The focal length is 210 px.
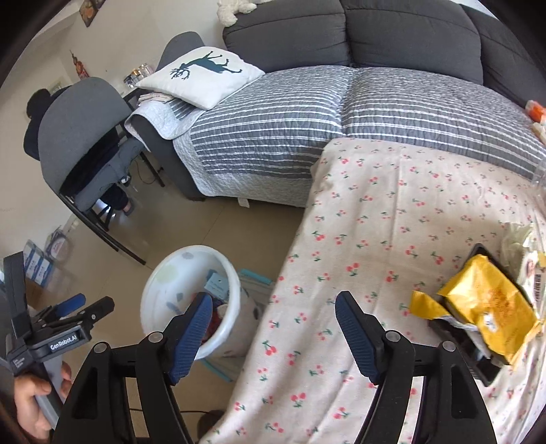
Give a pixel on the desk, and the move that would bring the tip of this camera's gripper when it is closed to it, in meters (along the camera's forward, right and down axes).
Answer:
[375,239], offset (0.104, 0.121, -0.038)

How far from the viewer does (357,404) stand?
141mm

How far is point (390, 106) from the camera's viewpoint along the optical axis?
317 mm

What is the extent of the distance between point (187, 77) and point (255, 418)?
0.850m

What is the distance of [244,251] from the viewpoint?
2.284 feet

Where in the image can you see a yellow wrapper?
(485, 304)

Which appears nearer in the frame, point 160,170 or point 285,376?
point 285,376

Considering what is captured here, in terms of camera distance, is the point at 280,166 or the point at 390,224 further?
the point at 280,166

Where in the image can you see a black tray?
[478, 362]

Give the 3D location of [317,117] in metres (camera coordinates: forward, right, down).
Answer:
(0.381, 0.089, -0.258)

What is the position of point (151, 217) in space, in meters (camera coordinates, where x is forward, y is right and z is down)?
(1.054, -0.707, -0.135)

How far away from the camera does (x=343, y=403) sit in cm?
14.6

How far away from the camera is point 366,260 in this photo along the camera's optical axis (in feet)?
0.733

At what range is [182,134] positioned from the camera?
1.852 feet

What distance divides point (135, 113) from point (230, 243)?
59.8 centimetres

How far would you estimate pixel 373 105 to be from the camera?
0.336 m

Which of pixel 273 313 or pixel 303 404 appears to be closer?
pixel 303 404

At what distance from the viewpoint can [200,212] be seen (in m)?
0.900

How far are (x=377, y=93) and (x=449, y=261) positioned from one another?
406 millimetres

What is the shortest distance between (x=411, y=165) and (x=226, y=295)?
0.374 meters
